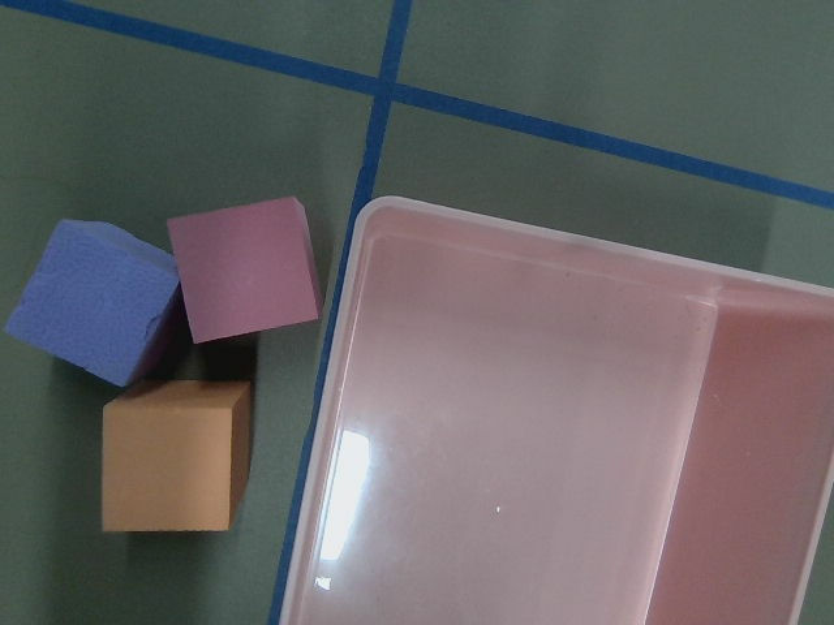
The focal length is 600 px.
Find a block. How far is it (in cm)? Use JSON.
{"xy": [175, 455], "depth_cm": 29.0}
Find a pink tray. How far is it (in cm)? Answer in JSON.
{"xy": [575, 429], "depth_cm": 37.3}
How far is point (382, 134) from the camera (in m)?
0.343
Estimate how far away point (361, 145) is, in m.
0.342
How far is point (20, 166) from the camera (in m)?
0.322
